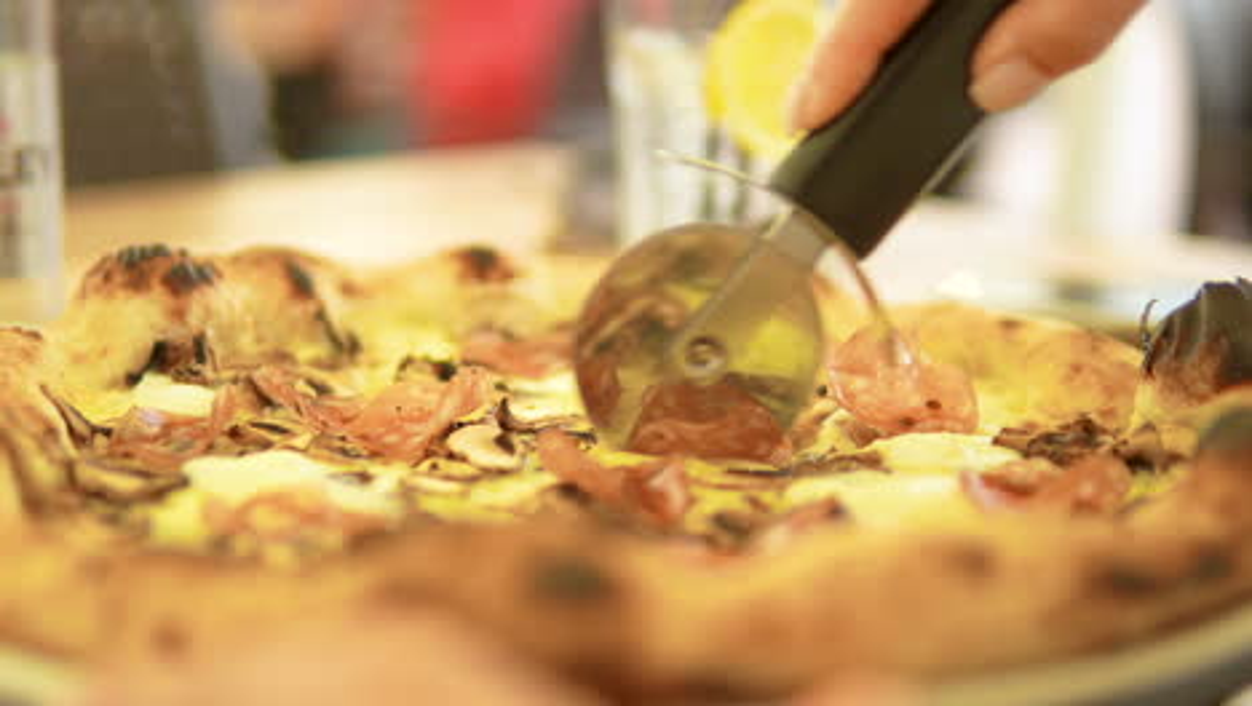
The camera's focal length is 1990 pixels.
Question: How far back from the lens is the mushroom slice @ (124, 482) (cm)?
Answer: 50.0 cm

